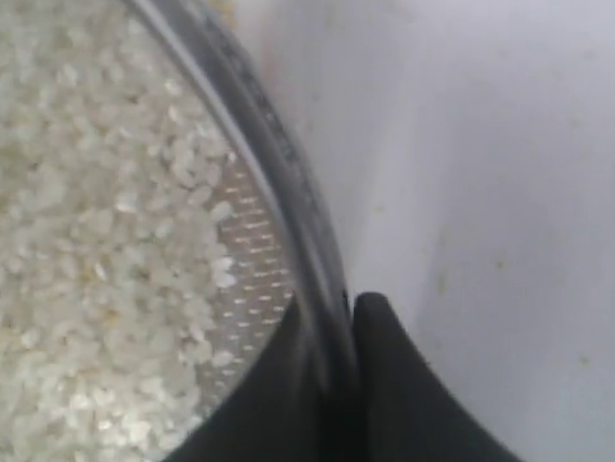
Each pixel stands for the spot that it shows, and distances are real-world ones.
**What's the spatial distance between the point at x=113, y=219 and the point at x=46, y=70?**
31 millimeters

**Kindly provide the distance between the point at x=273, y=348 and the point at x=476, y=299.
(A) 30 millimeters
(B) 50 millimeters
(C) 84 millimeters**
(C)

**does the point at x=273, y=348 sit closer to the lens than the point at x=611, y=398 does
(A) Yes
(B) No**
(A)

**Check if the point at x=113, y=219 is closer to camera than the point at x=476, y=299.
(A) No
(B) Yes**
(B)

